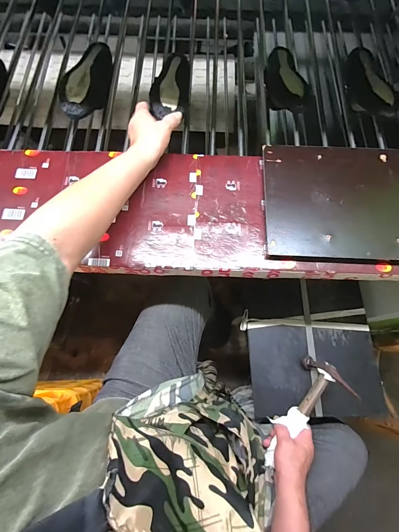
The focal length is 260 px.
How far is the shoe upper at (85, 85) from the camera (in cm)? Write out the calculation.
Endpoints: (93, 43), (78, 120)
Physical span ≈ 18.2 cm
Span in the image = sqrt((93 - 78)^2 + (120 - 43)^2) = 78 px
Distance = focal length * physical span / span in the image = 260 * 18.2 / 78 = 60.7 cm
